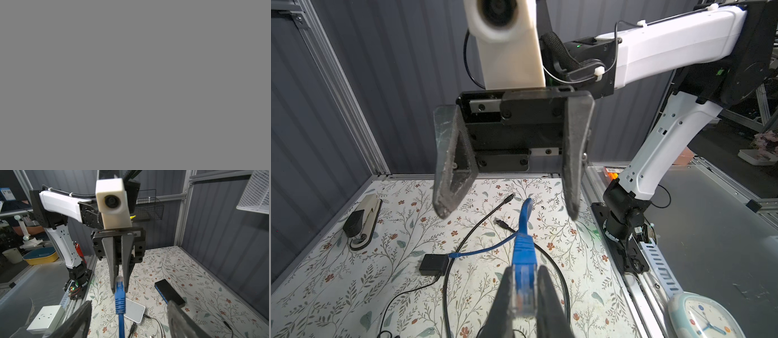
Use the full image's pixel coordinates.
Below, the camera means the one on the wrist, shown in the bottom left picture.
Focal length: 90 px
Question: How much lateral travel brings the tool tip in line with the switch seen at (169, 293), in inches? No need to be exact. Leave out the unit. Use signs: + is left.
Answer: -8

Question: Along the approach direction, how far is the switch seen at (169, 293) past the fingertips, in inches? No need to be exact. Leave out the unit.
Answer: 10

